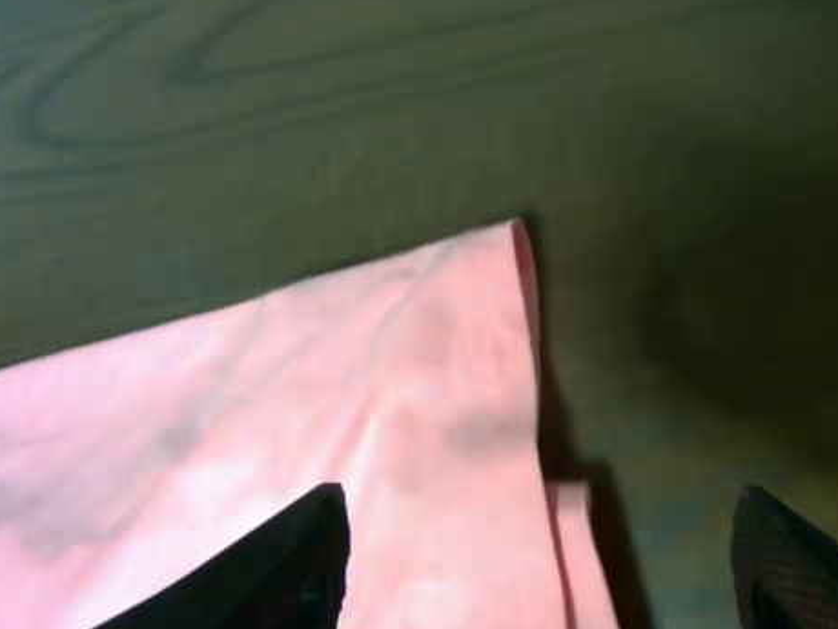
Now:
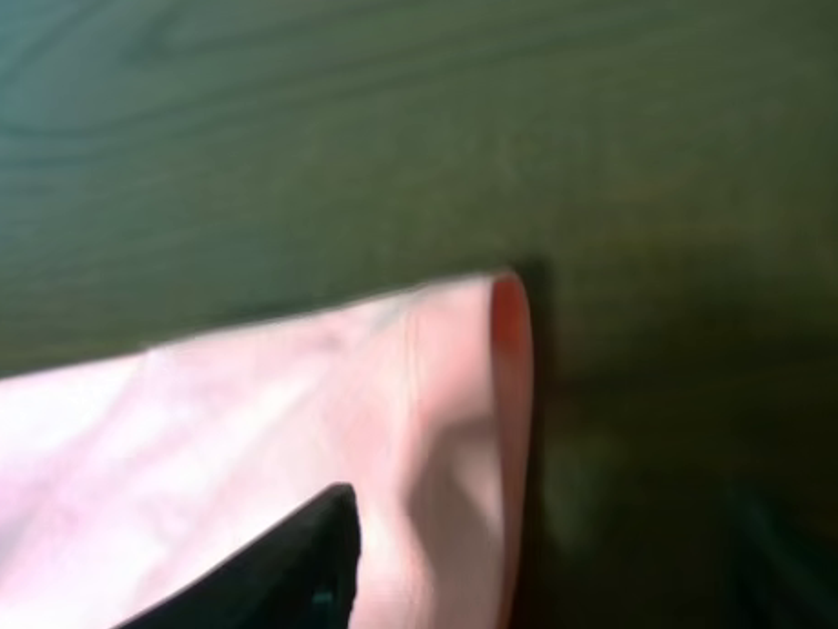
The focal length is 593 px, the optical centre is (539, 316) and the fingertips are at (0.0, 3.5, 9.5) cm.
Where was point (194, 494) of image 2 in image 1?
[334, 373]
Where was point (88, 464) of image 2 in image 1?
[242, 367]
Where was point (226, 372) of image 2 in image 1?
[335, 298]
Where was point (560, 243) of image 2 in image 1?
[547, 202]
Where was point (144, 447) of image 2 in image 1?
[286, 350]
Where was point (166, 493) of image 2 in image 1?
[312, 376]
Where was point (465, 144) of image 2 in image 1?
[470, 141]
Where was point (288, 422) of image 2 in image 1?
[390, 323]
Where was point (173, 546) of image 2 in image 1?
[323, 408]
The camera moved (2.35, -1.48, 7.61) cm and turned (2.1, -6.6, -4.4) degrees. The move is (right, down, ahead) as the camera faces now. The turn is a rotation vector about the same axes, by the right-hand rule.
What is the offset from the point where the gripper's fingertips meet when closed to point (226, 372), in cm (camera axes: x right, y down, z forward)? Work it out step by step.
Same point in image 1: (335, 298)
Lens distortion: small
With the camera's turn undone = (335, 298) rotated by (-2.1, 6.6, 4.4) degrees = (410, 307)
Parallax in x = 410 - 226 = 184 px
Pixels from centre = 410 - 539 = -129 px
Depth = (focal length * move right - pixels from centre * move ahead) / parallax = (593 * 2.35 - (-129) * 7.61) / 184 = (1393.55 - (-981.69)) / 184 = 2375.24 / 184 = 12.9 cm
Right of the camera = (x - centre x) * depth / focal length = (226 - 539) * 12.9 / 593 = -6.8 cm
Down from the camera = (y - centre y) * depth / focal length = (372 - 316) * 12.9 / 593 = 1.2 cm
Offset = (right, down, depth) - fingertips = (-6.8, 1.2, 12.9) - (0.0, 3.5, 9.5) = (-6.8, -2.3, 3.4) cm
Between the fingers? no
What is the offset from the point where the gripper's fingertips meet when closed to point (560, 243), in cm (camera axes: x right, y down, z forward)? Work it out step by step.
Same point in image 1: (547, 202)
Lens distortion: small
With the camera's turn undone = (547, 202) rotated by (-2.1, 6.6, 4.4) degrees = (623, 227)
Parallax in x = 623 - 560 = 63 px
Pixels from centre = 623 - 539 = 84 px
Depth = (focal length * move right - pixels from centre * move ahead) / parallax = (593 * 2.35 - 84 * 7.61) / 63 = (1393.55 - 639.24) / 63 = 754.31 / 63 = 12.0 cm
Right of the camera = (x - centre x) * depth / focal length = (560 - 539) * 12.0 / 593 = 0.4 cm
Down from the camera = (y - centre y) * depth / focal length = (243 - 316) * 12.0 / 593 = -1.5 cm
Offset = (right, down, depth) - fingertips = (0.4, -1.5, 12.0) - (0.0, 3.5, 9.5) = (0.4, -5.0, 2.5) cm
Between the fingers? no
